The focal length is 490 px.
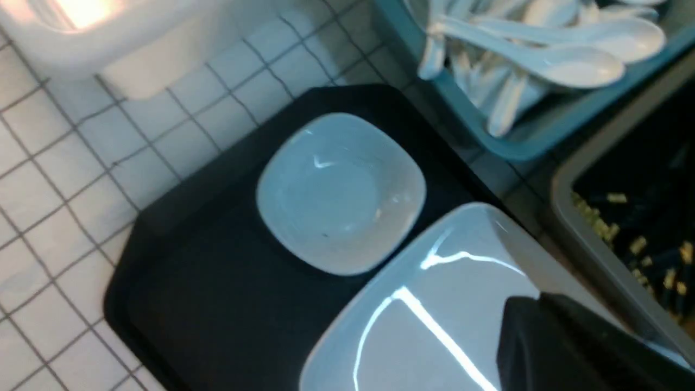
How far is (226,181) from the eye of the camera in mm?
389

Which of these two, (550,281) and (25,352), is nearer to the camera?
(25,352)

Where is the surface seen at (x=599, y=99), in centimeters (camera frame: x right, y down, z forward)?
(18.9, -8.2, 38.6)

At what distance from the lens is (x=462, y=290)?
1.390 ft

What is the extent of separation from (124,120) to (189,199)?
9.8 cm

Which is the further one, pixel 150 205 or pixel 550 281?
pixel 550 281

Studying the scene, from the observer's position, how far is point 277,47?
1.460 feet

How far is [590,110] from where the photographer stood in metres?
0.382

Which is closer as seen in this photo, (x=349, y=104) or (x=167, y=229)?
(x=167, y=229)

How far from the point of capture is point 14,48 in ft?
1.350

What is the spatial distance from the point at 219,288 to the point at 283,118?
14.7 centimetres

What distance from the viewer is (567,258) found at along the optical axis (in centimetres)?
44.3

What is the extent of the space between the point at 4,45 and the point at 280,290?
1.015 ft

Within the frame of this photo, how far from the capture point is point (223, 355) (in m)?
0.387

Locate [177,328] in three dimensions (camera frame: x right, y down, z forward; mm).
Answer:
(-140, 96, 386)

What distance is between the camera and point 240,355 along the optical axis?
1.275 ft

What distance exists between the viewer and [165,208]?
1.236ft

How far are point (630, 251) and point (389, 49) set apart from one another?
282 mm

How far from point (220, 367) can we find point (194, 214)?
0.121m

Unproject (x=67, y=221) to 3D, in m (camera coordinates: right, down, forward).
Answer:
(-0.228, 0.014, 0.390)

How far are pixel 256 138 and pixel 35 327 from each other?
21.9 cm
